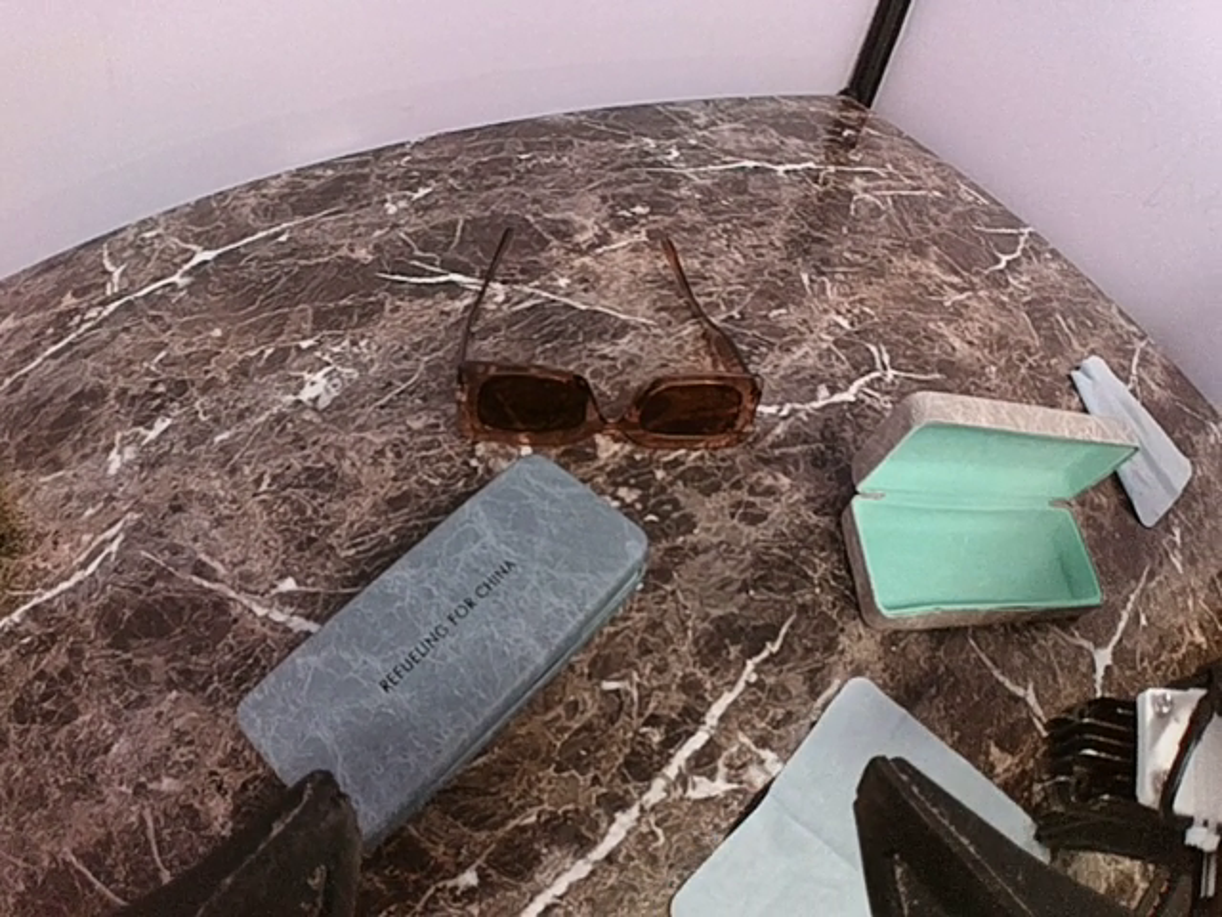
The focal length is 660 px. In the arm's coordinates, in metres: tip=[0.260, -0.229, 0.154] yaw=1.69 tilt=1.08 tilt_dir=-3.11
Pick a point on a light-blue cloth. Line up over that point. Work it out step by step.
Light-blue cloth: pixel (791, 860)
Going straight down, the gripper lands at: (549, 857)
Gap right in the picture ≈ 0.092 m
Gap up in the picture ≈ -0.006 m
Picture right, in the arm's axes = (cos(yaw), sin(yaw)) = (cos(1.69), sin(1.69)) = (-0.119, 0.993)
Picture up, in the arm's axes = (-sin(yaw), cos(yaw)) = (-0.993, -0.119)
Move = gap right × picture right + gap up × picture up = 0.092 × (-0.119, 0.993) + (-0.006) × (-0.993, -0.119) = (-0.005, 0.092) m
Goal = tip + move = (0.260, -0.229) + (-0.005, 0.092) = (0.255, -0.137) m
Distance to move = √((-0.005)² + 0.092²) = 0.092 m
Lined up to begin with (within 0.02 m)? 0.092 ≥ 0.02, so no
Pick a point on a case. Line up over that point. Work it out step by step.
Case: pixel (961, 530)
Going straight down, the gripper lands at: (549, 857)
Gap right in the picture ≈ 0.216 m
Gap up in the picture ≈ 0.147 m
Picture right, in the arm's axes = (cos(yaw), sin(yaw)) = (cos(1.69), sin(1.69)) = (-0.119, 0.993)
Picture up, in the arm's axes = (-sin(yaw), cos(yaw)) = (-0.993, -0.119)
Move = gap right × picture right + gap up × picture up = 0.216 × (-0.119, 0.993) + 0.147 × (-0.993, -0.119) = (-0.172, 0.197) m
Goal = tip + move = (0.260, -0.229) + (-0.172, 0.197) = (0.088, -0.032) m
Distance to move = √((-0.172)² + 0.197²) = 0.262 m
Lined up to begin with (within 0.02 m)? 0.262 ≥ 0.02, so no
